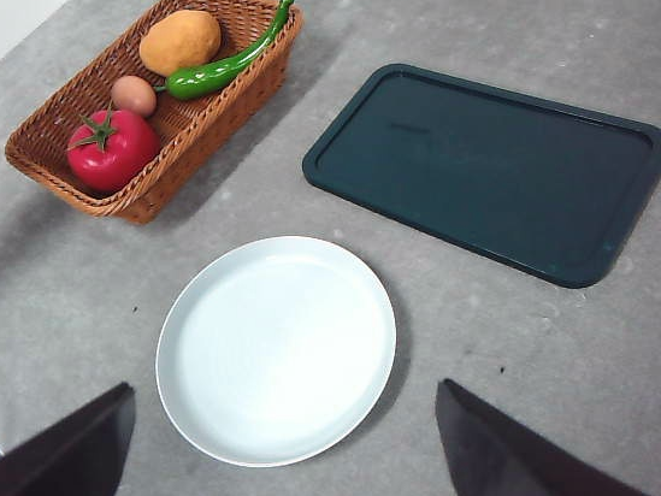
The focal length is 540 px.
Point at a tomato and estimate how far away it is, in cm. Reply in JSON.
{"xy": [111, 148], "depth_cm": 51.6}
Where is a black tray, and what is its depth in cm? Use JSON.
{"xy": [536, 184], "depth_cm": 43.5}
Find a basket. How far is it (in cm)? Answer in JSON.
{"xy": [194, 128], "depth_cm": 49.5}
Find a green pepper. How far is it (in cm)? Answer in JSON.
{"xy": [188, 82], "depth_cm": 56.9}
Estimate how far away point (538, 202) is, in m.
0.425
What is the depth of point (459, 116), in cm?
49.4
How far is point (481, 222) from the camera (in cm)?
42.9
